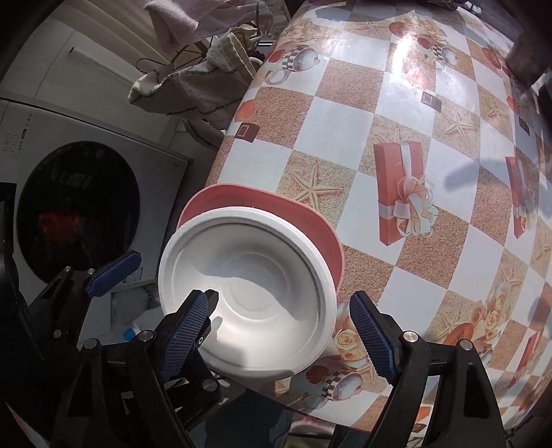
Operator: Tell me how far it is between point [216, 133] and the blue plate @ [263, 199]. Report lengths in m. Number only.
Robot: Blue plate not visible
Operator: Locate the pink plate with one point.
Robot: [276, 203]
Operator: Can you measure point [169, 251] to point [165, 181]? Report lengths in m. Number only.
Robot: 0.732
